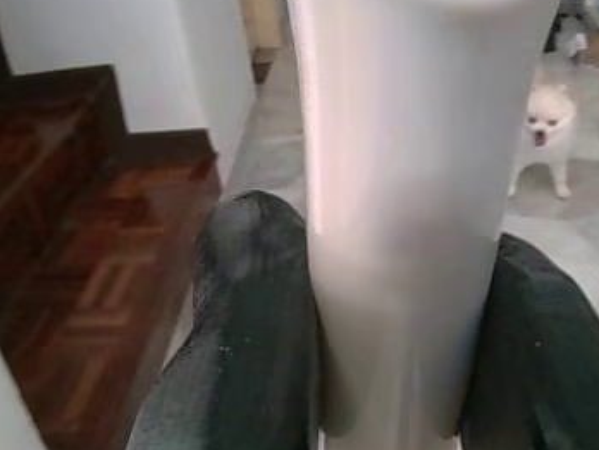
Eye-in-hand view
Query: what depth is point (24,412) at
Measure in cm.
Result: 77.2
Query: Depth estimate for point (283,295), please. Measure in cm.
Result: 7.5
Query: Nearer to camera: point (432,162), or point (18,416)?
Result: point (432,162)
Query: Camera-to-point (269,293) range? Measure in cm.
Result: 7.5
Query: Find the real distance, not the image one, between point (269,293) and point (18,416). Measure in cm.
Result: 76.9
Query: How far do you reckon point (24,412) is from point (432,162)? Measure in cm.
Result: 79.9
